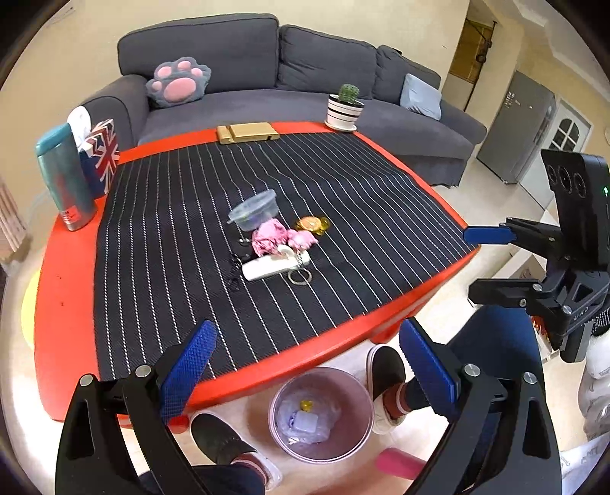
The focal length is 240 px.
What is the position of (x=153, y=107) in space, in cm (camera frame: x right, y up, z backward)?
(-65.1, 63.9, -67.8)

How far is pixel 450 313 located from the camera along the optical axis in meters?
0.835

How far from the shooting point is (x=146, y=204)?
278 millimetres

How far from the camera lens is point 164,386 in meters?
0.061

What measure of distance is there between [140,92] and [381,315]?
1.007 metres

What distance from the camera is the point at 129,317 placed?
7.11 inches

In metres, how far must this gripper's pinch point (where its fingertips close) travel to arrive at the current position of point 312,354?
0.086

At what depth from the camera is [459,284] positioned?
0.948 meters

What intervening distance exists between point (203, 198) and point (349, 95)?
45.6cm

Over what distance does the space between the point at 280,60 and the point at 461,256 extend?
1.246 metres

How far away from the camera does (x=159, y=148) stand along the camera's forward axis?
38.7cm

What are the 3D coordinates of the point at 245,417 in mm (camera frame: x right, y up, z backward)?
(-165, -429, -507)

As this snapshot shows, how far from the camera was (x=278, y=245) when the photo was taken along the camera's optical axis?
0.783 ft

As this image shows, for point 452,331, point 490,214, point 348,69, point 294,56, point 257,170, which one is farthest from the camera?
point 490,214

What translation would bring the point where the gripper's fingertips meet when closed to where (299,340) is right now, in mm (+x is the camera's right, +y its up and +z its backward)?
(-7, -40, -74)

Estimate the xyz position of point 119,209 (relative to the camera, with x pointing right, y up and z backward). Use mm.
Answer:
(-283, 74, -265)

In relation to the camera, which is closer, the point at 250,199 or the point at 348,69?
the point at 250,199

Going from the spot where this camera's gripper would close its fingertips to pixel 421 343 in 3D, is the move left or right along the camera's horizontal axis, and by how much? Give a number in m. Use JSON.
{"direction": "right", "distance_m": 0.049}

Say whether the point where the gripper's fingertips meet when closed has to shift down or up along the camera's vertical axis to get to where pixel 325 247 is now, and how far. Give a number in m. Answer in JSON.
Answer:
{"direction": "up", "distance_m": 0.047}

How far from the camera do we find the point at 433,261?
1.001 ft

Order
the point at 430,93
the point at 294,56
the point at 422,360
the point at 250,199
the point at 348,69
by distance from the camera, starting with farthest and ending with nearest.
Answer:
the point at 430,93
the point at 348,69
the point at 294,56
the point at 250,199
the point at 422,360

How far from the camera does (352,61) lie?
0.993 m

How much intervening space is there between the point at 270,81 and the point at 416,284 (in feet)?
4.035

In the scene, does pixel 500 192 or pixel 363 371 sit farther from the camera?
pixel 500 192

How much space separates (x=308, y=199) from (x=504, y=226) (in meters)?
0.262

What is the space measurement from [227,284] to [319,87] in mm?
1263
